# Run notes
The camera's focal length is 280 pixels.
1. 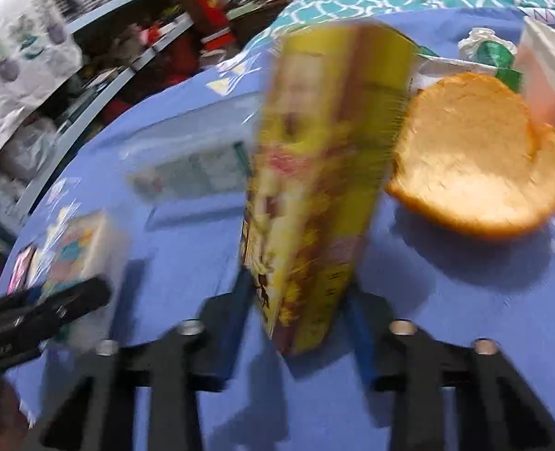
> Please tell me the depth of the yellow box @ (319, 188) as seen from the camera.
around 7.5 centimetres
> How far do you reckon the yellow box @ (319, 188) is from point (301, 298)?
around 3.9 centimetres
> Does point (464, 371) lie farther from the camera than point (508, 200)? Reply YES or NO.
NO
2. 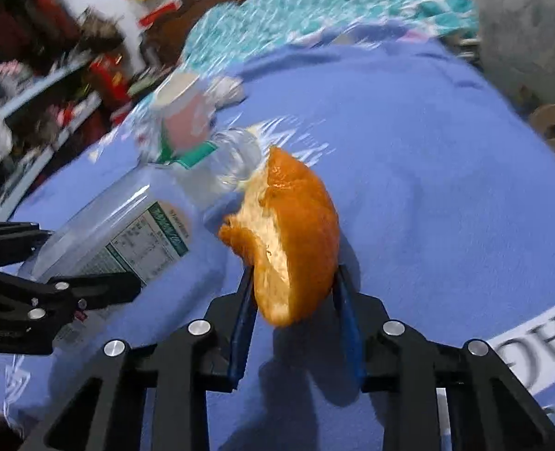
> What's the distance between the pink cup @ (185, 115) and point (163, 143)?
around 6.4 centimetres
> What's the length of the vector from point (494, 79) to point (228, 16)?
around 187.3 centimetres
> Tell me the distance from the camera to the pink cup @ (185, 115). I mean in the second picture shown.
around 28.0 centimetres
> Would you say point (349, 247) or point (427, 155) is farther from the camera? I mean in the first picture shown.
point (427, 155)
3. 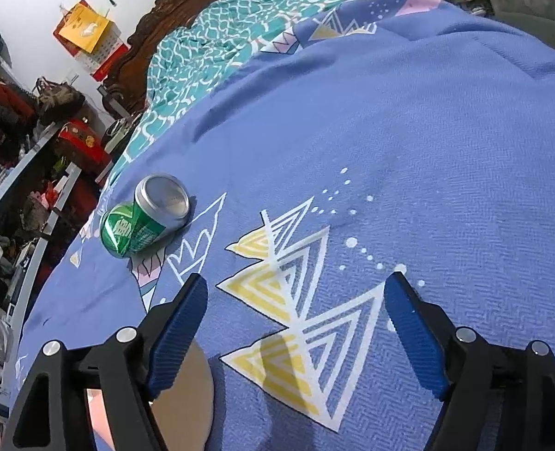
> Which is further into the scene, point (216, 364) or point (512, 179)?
point (216, 364)
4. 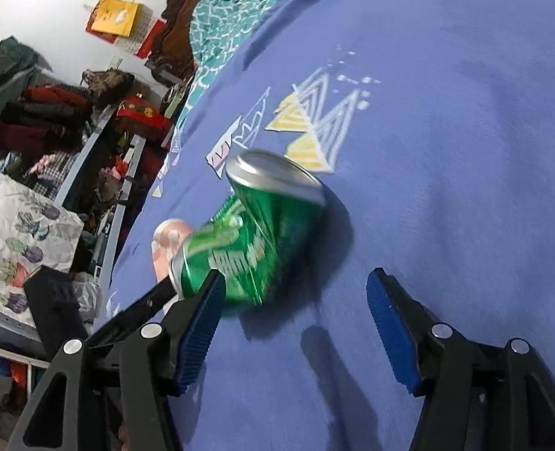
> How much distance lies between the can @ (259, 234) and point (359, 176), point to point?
around 6.4 centimetres
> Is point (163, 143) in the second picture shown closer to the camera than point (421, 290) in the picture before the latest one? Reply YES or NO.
NO
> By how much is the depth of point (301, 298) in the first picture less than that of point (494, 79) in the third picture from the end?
27.5 centimetres
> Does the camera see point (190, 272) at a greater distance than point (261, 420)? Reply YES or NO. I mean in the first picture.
YES
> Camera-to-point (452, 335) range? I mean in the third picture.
around 6.7 centimetres
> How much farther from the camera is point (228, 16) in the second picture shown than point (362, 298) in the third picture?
146.5 centimetres
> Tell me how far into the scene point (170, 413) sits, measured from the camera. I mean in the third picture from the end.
around 5.0 centimetres
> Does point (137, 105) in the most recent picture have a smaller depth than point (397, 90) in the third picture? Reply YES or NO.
NO
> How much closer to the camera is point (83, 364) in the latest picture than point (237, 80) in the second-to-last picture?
35.7 centimetres
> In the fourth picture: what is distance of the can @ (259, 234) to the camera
around 14.9 centimetres
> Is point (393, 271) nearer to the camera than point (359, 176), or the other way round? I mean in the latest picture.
point (393, 271)
